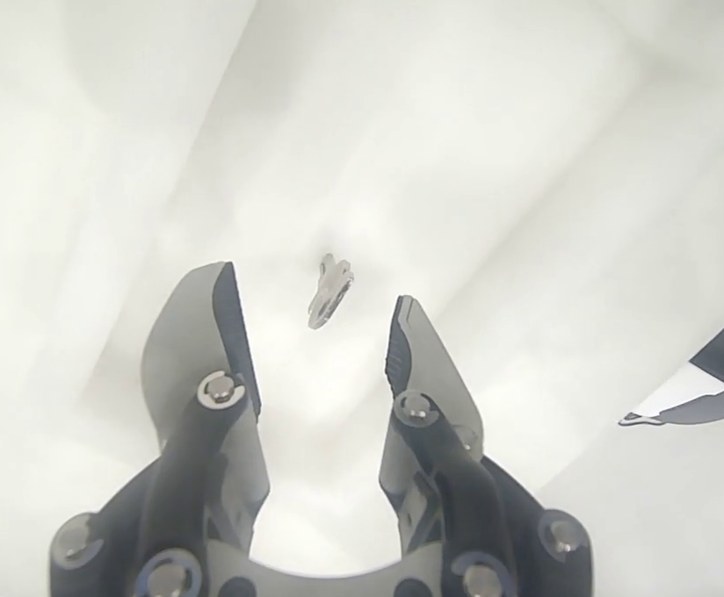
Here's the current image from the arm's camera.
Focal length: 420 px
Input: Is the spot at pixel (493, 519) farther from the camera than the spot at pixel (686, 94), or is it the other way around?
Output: The spot at pixel (686, 94) is further.
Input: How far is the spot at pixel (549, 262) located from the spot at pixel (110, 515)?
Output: About 20.1 cm, straight-line.
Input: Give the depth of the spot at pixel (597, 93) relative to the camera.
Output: Close to 16.7 cm.
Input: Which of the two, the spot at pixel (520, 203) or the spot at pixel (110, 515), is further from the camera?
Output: The spot at pixel (520, 203) lies farther out.
